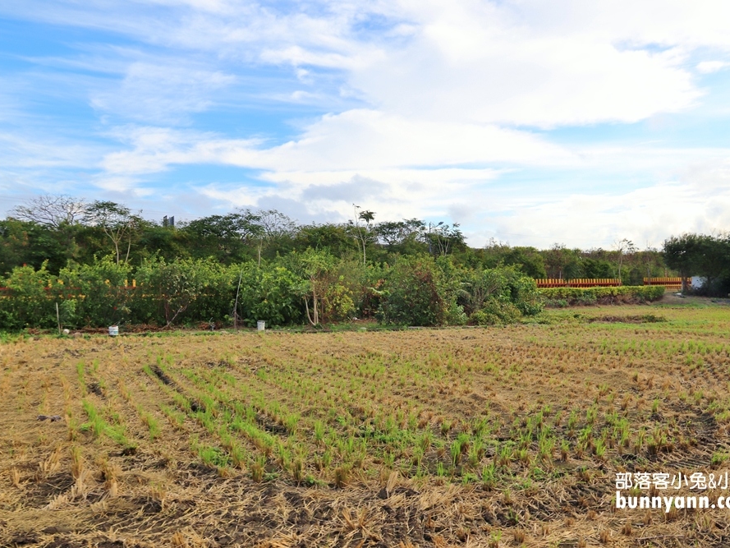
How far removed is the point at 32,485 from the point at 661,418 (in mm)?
5142

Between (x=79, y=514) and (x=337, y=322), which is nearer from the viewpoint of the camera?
(x=79, y=514)

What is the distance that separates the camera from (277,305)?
44.1 feet

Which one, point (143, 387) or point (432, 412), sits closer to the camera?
point (432, 412)

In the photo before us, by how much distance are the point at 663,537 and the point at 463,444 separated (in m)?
1.55

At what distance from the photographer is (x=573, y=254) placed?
3348cm

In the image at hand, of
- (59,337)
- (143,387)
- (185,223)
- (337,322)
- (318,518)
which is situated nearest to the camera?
(318,518)

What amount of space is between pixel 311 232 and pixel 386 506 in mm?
25891

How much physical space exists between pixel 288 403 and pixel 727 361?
647cm

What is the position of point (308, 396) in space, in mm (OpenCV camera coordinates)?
(-609, 1315, 5711)

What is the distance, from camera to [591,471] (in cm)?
367

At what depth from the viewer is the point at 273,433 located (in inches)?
177

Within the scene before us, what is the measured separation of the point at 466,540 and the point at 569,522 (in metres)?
0.64

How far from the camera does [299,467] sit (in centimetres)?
365

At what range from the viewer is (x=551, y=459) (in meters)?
3.91

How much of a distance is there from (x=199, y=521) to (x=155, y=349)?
6.74 metres

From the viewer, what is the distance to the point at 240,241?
91.7 ft

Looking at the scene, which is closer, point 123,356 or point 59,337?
point 123,356

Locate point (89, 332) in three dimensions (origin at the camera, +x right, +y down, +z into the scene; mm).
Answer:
(-6259, 1328, 12067)

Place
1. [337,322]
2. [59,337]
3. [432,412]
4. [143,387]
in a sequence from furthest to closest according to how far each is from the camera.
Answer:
1. [337,322]
2. [59,337]
3. [143,387]
4. [432,412]

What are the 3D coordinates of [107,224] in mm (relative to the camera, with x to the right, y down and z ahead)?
(-12431, -2372, 25573)

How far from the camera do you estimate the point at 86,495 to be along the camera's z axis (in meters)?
3.33

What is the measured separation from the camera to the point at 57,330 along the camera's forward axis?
11713mm
